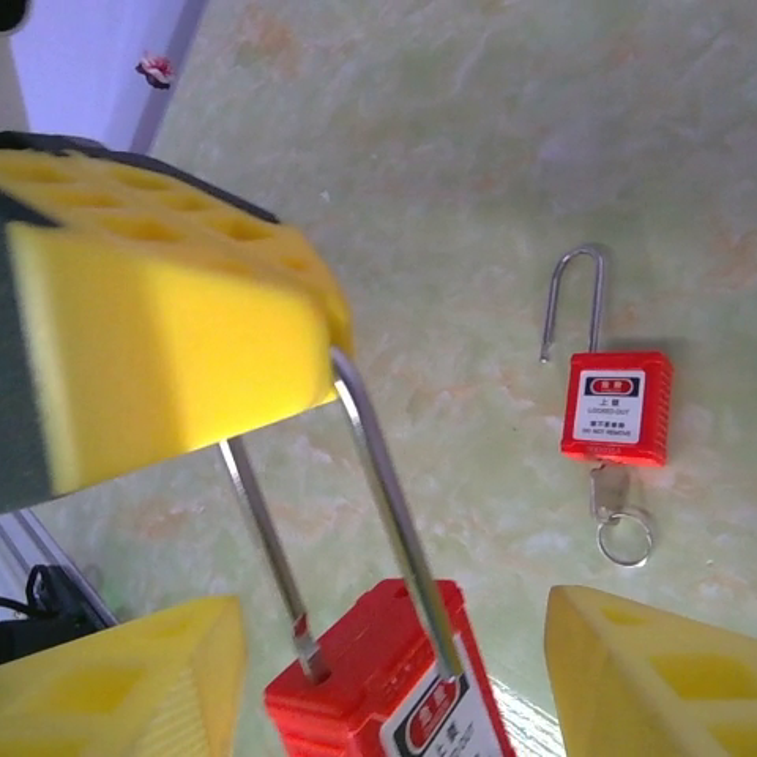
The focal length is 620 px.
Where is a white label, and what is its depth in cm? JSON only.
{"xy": [611, 395], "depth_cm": 25.5}
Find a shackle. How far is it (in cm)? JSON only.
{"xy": [352, 393], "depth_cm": 8.4}
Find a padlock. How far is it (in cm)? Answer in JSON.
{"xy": [387, 685], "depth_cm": 10.0}
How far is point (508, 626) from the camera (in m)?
0.280
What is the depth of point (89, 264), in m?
0.072
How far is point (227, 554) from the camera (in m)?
0.414
